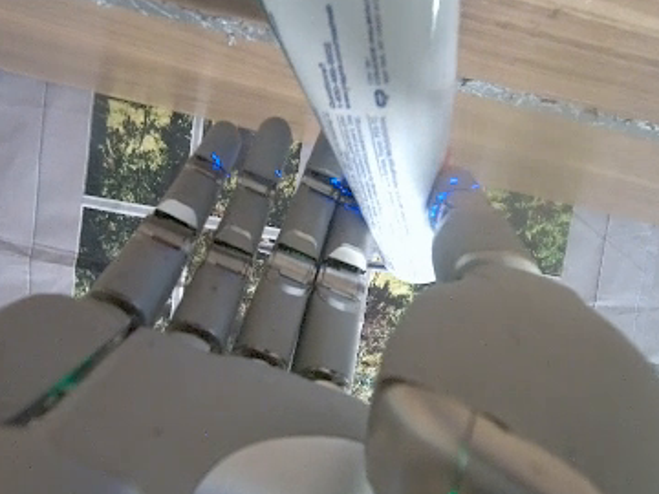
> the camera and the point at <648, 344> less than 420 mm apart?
No
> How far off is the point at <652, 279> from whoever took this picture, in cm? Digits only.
52.9
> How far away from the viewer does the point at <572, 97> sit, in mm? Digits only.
199
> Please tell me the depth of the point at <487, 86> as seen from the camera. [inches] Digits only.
8.1
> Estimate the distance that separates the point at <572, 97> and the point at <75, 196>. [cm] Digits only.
46.0
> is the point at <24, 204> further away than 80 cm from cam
No
